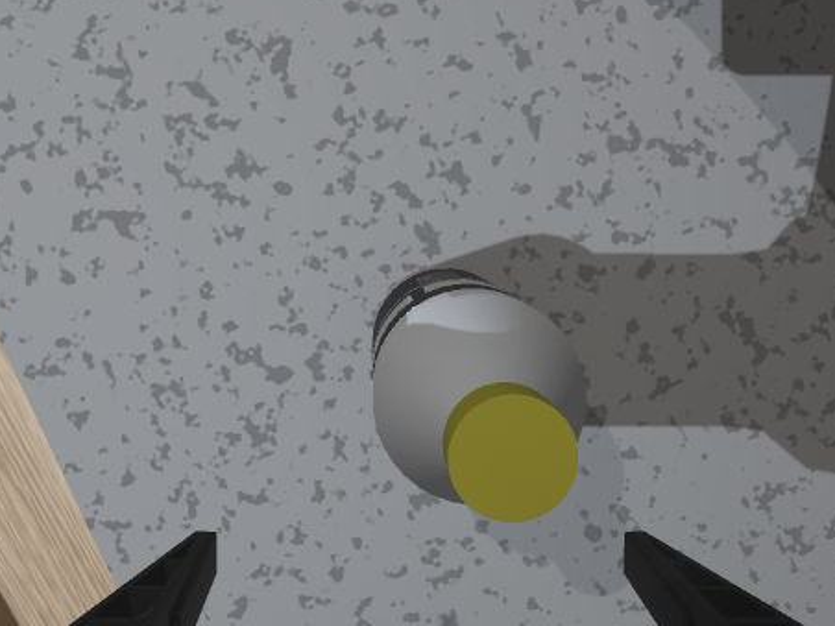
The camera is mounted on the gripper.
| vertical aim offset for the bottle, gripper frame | up by 19 mm |
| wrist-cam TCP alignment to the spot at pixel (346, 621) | left by 22 mm, then down by 133 mm |
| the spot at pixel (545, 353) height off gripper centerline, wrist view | up by 26 mm |
